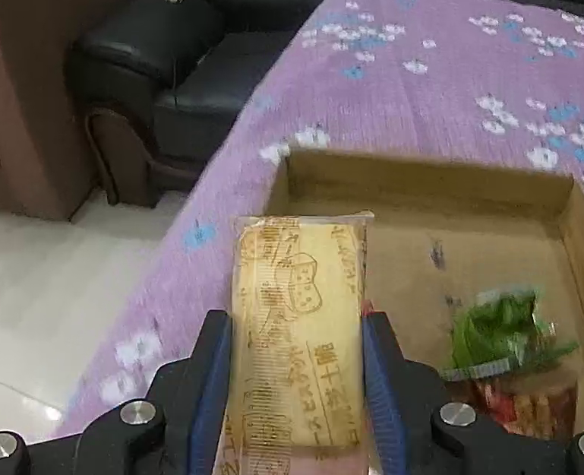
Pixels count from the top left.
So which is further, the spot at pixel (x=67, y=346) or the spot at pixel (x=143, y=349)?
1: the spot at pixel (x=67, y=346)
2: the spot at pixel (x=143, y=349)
1
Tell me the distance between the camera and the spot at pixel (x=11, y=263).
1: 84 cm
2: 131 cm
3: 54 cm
2
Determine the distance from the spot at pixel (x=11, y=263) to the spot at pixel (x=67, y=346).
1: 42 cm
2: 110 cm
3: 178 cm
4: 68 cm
1
